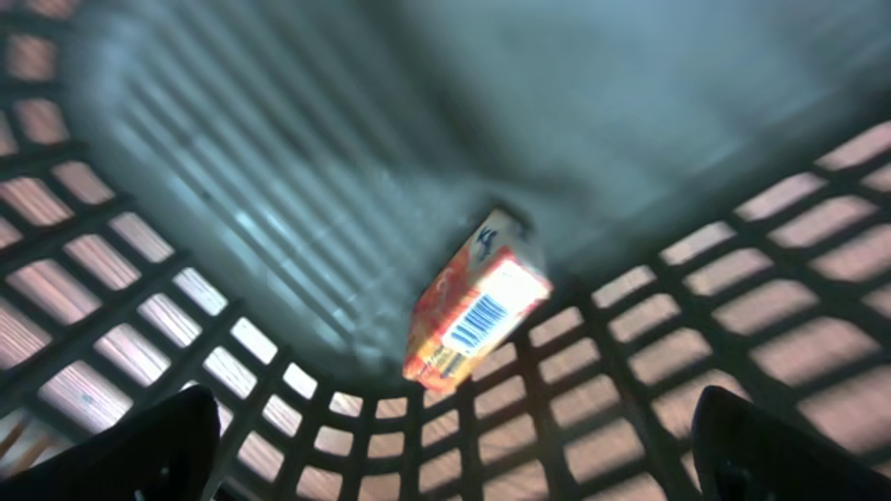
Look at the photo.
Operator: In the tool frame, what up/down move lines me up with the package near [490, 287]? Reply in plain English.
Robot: The gripper's vertical error to the package near [490, 287], expressed in its own frame, is 0.021 m down.
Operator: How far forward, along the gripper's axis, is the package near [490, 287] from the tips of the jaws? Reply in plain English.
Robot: The remaining forward travel before the fingers are even with the package near [490, 287] is 0.087 m.
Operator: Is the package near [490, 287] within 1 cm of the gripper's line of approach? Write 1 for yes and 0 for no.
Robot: 0
